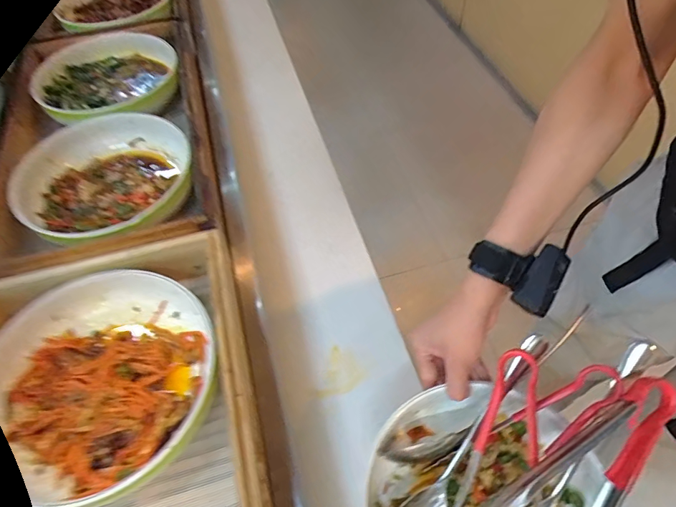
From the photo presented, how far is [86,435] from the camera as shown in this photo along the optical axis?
45.3cm

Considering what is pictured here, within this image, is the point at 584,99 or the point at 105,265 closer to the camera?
the point at 584,99

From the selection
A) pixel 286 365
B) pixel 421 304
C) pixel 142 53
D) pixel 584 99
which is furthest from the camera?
pixel 421 304

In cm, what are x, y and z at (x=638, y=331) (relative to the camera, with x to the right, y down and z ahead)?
(38.4, 9.9, 54.2)

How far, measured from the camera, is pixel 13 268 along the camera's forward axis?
0.52 meters

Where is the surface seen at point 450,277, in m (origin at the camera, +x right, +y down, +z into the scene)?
(0.447, 0.096, 1.691)

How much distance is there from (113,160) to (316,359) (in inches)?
18.01

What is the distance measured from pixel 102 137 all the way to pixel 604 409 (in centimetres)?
78.1

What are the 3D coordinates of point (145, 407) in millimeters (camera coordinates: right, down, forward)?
(-212, 169, 467)

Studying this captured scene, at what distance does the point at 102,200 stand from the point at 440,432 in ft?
1.90

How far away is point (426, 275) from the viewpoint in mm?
1675

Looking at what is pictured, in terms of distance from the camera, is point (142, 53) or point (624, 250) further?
point (142, 53)

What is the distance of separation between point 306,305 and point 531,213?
400 mm

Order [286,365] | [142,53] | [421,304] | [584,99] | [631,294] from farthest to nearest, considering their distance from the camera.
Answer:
[421,304], [142,53], [286,365], [631,294], [584,99]

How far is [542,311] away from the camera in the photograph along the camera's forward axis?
1.387 ft

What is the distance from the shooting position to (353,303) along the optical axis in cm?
72.5

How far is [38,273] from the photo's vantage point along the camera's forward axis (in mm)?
518

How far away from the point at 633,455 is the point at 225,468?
40.7cm

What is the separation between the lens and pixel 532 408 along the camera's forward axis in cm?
43.4

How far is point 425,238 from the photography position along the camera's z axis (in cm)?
179.9

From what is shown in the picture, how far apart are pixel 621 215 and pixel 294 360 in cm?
47.5

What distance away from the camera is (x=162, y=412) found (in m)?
0.46

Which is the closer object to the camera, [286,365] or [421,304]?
[286,365]
